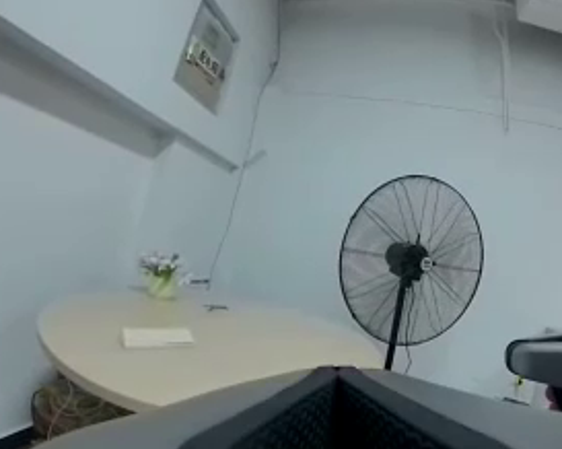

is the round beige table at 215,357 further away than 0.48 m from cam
yes
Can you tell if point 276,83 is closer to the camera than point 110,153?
no
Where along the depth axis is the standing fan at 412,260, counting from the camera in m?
1.34 m
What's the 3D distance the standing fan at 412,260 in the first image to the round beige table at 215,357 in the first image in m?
1.00 m
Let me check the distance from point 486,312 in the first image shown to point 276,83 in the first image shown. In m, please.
2.19 m
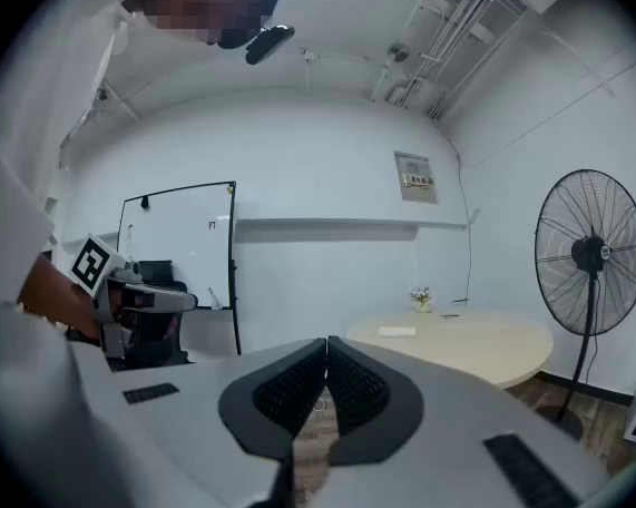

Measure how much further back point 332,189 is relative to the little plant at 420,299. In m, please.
0.35 m
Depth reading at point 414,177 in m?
1.48 m
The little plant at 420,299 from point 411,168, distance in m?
1.33 m
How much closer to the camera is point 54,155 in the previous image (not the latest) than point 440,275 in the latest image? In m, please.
0.31 m
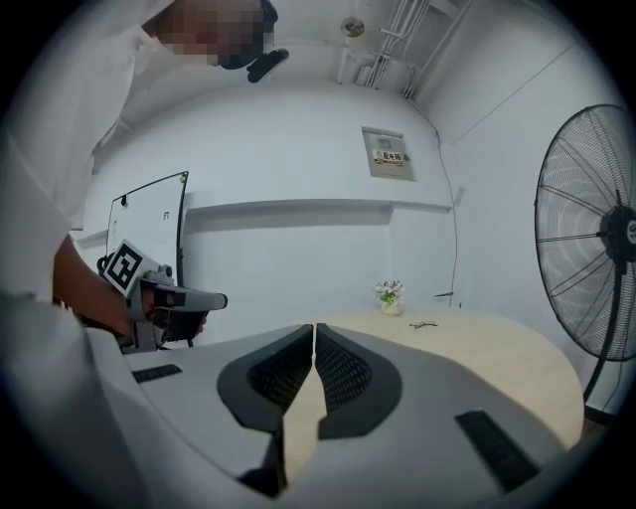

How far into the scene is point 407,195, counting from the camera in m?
1.08 m
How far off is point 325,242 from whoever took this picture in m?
1.16 m
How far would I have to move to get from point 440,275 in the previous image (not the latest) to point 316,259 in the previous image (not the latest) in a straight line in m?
1.21 m
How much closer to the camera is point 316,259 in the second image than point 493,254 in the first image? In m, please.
0.28 m
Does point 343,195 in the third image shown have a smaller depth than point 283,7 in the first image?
yes
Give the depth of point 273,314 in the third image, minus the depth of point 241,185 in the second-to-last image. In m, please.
-0.20 m
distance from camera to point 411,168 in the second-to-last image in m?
1.49 m
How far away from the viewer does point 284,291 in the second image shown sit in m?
1.37 m
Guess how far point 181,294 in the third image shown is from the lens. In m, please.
0.16 m
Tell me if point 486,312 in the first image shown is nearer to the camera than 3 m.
yes
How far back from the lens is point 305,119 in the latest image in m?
1.07 m
